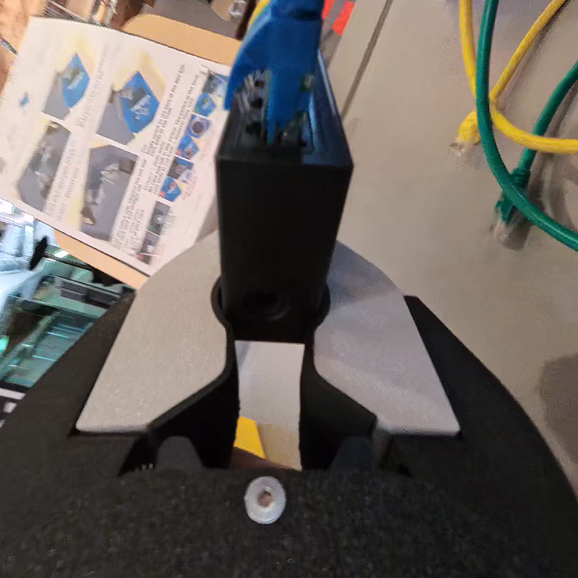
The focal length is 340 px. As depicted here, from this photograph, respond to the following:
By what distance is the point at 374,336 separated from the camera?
8.3 centimetres

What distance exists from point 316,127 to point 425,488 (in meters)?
0.063

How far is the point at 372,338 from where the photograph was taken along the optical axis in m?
0.082

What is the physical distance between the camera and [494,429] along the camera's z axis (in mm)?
66

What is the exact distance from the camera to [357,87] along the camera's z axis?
0.455m

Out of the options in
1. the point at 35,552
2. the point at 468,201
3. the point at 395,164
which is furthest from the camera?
the point at 395,164

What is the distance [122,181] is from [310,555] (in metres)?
0.483

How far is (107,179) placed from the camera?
43.9 cm

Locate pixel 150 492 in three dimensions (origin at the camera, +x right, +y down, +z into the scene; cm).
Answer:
(-2.0, 2.9, 5.1)

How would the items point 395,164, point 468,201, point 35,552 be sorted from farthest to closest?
1. point 395,164
2. point 468,201
3. point 35,552

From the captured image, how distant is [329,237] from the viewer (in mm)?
70

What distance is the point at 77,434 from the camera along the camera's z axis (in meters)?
0.062

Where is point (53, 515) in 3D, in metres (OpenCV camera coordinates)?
(-0.035, 0.033, 0.052)

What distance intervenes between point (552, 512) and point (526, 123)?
22.4 cm

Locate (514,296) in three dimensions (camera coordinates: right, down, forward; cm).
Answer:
(11.5, 0.2, 18.2)

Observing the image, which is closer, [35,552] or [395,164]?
[35,552]

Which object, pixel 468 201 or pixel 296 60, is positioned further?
pixel 468 201

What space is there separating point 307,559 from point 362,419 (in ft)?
0.084

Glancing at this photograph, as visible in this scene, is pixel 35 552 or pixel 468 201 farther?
pixel 468 201

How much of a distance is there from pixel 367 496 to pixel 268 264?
0.044 meters

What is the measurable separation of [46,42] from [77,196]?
10.22 inches

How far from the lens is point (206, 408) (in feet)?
0.231

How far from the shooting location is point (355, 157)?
15.38 inches
